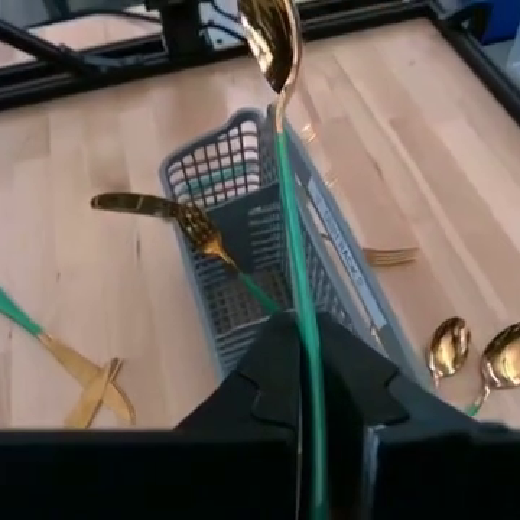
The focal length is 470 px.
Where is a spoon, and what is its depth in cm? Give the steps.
Location: (514, 351)
Edges: (485, 351), (519, 385)
Size in the image = √((519 − 485)² + (385 − 351)²) = 48 px
True size ≈ 4.0 cm
Distance from the camera = focal length × true size / size in the image = 470 × 4.0 / 48 = 39.2 cm
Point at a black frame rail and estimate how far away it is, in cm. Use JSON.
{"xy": [26, 84], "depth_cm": 66.2}
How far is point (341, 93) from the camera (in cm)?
63.2
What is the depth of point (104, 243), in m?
0.521
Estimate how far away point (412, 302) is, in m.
0.461
